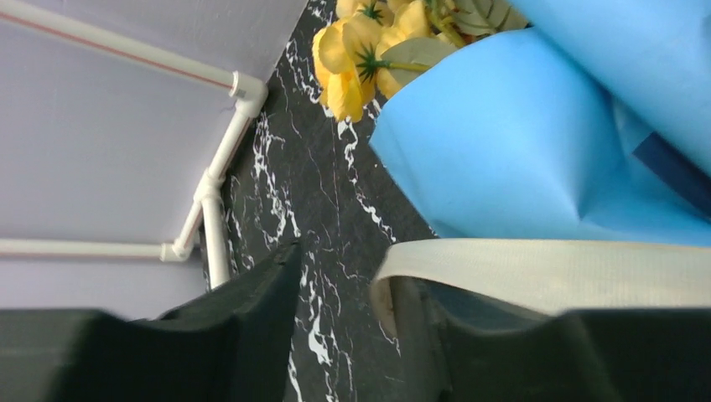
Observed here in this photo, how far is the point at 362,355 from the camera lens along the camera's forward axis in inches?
10.79

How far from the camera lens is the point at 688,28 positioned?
0.078 metres

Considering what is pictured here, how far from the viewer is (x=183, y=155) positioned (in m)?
0.546

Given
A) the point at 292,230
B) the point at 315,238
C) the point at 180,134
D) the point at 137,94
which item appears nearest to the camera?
the point at 315,238

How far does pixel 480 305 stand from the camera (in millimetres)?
82

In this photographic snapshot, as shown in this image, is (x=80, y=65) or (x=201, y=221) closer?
(x=80, y=65)

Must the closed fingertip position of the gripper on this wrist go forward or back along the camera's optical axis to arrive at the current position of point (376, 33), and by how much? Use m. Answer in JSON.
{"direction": "forward", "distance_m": 0.050}

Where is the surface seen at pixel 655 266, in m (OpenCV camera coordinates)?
(0.065, 0.013, 0.076)

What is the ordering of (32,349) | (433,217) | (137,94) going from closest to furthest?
(32,349) → (433,217) → (137,94)

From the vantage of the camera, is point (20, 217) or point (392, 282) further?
point (20, 217)

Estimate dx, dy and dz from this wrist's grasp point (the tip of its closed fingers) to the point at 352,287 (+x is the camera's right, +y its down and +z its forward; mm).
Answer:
(5, 50, 146)

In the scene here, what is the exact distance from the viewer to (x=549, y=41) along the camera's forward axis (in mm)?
108

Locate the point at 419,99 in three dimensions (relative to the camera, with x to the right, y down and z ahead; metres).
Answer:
(0.027, -0.040, 0.136)

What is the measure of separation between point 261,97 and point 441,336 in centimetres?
46.9

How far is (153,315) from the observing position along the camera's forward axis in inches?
24.01

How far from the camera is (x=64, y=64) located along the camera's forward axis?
0.404 m

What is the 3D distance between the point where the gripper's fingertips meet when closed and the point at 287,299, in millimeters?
47

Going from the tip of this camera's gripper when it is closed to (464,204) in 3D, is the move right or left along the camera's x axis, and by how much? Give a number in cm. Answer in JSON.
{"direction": "right", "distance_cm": 4.4}

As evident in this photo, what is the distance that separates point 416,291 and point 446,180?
5.8 centimetres

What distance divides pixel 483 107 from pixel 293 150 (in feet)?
1.035

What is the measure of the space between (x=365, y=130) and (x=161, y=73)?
296 millimetres

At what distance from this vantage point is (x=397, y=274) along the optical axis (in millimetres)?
109

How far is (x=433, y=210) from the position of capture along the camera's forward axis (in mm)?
149

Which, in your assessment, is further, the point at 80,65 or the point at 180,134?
the point at 180,134

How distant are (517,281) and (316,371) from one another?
0.271m

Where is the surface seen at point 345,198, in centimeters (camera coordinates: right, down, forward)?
(-0.4, -0.6, 32.1)

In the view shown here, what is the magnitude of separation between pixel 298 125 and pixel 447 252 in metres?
0.333
